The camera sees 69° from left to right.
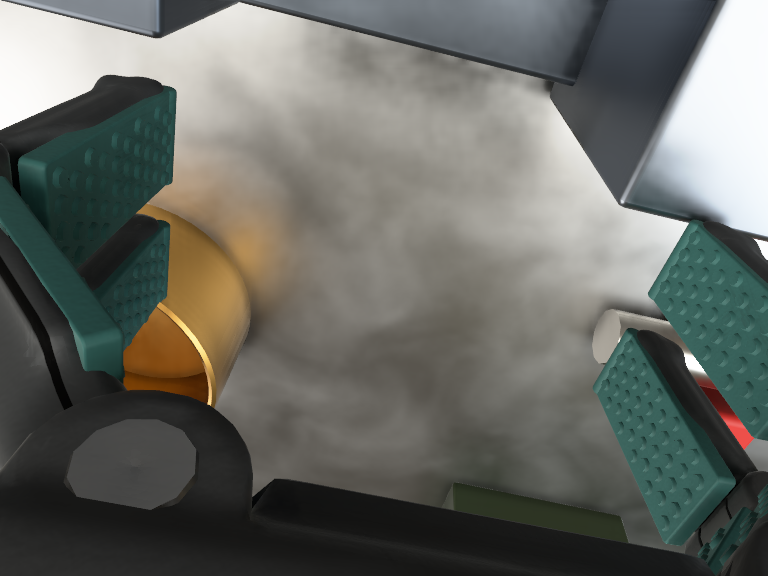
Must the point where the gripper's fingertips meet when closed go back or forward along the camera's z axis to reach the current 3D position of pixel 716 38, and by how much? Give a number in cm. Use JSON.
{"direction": "back", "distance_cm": 2.5}

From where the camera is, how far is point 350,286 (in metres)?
0.25

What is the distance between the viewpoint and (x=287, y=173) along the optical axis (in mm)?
221

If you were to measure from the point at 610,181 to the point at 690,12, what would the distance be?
0.119 feet

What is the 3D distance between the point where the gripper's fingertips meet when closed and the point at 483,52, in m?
0.08

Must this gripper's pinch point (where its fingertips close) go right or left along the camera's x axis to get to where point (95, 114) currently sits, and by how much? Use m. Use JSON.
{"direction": "left", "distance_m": 0.052}

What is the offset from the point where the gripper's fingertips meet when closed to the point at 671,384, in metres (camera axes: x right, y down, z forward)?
(0.055, 0.027, -0.009)

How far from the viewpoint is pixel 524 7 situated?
161mm

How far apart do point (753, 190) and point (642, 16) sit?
4.9 centimetres

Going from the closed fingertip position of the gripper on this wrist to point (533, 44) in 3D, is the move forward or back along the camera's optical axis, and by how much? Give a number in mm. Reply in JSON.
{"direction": "forward", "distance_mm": 38}

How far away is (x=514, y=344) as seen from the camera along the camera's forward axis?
26.0 cm

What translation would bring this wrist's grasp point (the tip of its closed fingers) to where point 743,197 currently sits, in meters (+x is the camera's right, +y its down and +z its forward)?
(0.070, -0.013, -0.008)

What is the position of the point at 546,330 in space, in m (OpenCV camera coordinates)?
(0.074, 0.019, 0.255)

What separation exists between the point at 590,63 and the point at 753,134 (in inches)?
2.41

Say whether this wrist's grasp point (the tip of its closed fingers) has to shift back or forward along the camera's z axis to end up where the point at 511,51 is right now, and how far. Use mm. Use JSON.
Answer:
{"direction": "forward", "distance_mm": 39}

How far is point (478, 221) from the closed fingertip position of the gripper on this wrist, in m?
0.10

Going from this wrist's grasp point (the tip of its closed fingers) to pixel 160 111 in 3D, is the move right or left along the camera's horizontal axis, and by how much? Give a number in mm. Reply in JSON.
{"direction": "left", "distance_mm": 48}

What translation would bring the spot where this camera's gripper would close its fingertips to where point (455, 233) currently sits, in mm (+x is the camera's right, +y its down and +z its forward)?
(22, -16, 102)

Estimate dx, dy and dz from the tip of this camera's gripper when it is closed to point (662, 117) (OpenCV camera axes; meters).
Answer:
(0.049, -0.028, -0.015)

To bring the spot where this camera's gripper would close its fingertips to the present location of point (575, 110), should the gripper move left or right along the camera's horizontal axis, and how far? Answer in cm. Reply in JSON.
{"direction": "right", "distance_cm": 5.0}
